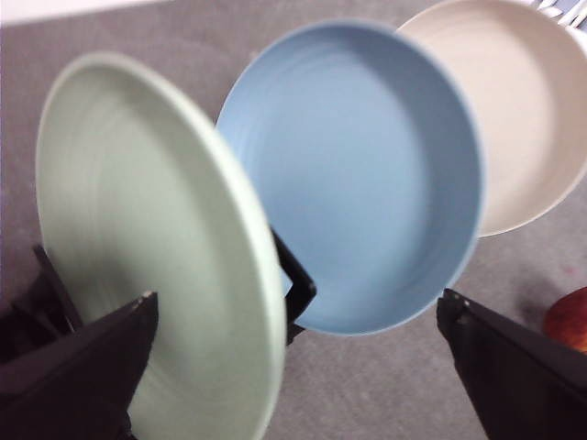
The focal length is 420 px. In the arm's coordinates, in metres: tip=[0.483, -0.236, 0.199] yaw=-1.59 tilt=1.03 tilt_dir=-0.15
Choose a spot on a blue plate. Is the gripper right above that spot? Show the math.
Blue plate: at (351, 133)
Where the gripper would land: (287, 331)
Offset right in the picture ≈ 0.047 m
Offset up in the picture ≈ 0.157 m
Picture right, in the arm's axes = (cos(yaw), sin(yaw)) = (cos(-1.59), sin(-1.59)) = (-0.019, -1.000)
Picture up, in the arm's axes = (-sin(yaw), cos(yaw)) = (1.000, -0.019)
Move = offset right × picture right + offset up × picture up = 0.047 × (-0.019, -1.000) + 0.157 × (1.000, -0.019) = (0.156, -0.050) m
Target = tip + move = (0.483, -0.236) + (0.156, -0.050) = (0.639, -0.286) m
Length of the move = √(0.156² + (-0.050)²) = 0.164 m
Lined up (within 0.02 m)? 0.164 ≥ 0.02, so no
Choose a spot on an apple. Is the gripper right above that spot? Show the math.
Apple: at (565, 320)
Where the gripper would land: (287, 331)
Offset right in the picture ≈ 0.248 m
Offset up in the picture ≈ 0.083 m
Picture right, in the arm's axes = (cos(yaw), sin(yaw)) = (cos(-1.59), sin(-1.59)) = (-0.019, -1.000)
Picture up, in the arm's axes = (-sin(yaw), cos(yaw)) = (1.000, -0.019)
Move = offset right × picture right + offset up × picture up = 0.248 × (-0.019, -1.000) + 0.083 × (1.000, -0.019) = (0.078, -0.250) m
Target = tip + move = (0.483, -0.236) + (0.078, -0.250) = (0.561, -0.486) m
Length of the move = √(0.078² + (-0.250)²) = 0.262 m
Lined up (within 0.02 m)? 0.262 ≥ 0.02, so no
